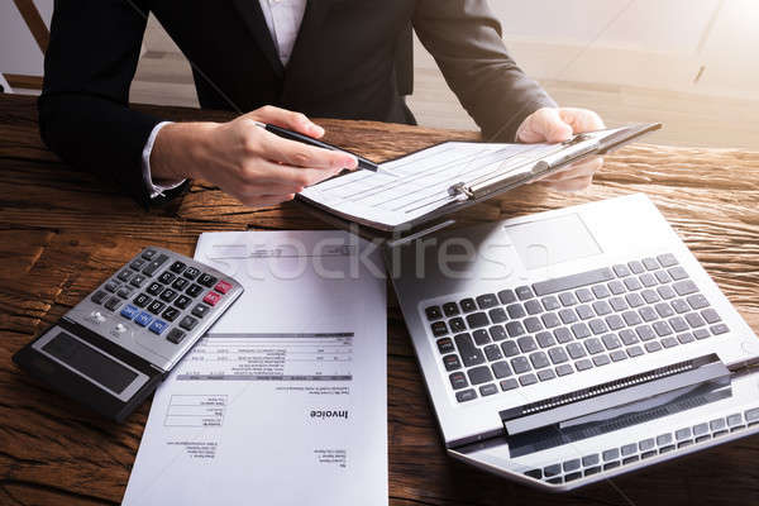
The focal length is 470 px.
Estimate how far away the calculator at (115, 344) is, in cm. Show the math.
Edges: (63, 394), (196, 260)
Real span ≈ 20.8 cm
Apparent span = √((196 − 63)² + (394 − 260)²) = 189 px
Depth = focal length × real span ÷ apparent span = 470 × 20.8 ÷ 189 = 51.7 cm
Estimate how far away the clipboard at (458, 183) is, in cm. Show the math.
Edges: (347, 219), (658, 123)
Real span ≈ 34.8 cm
Apparent span = √((658 − 347)² + (219 − 123)²) = 325 px
Depth = focal length × real span ÷ apparent span = 470 × 34.8 ÷ 325 = 50.3 cm
